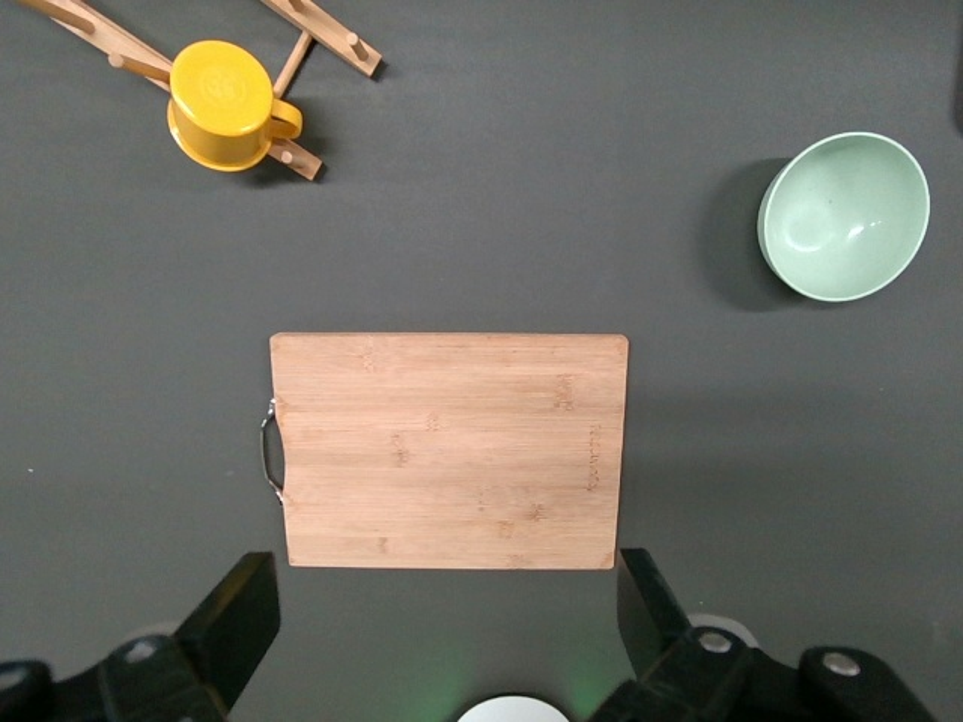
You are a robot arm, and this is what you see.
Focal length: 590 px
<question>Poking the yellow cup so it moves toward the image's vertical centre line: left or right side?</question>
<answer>left</answer>
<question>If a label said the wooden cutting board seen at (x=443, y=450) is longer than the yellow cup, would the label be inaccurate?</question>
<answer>no</answer>
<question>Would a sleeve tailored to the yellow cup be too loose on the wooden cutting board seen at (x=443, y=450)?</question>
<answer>no</answer>
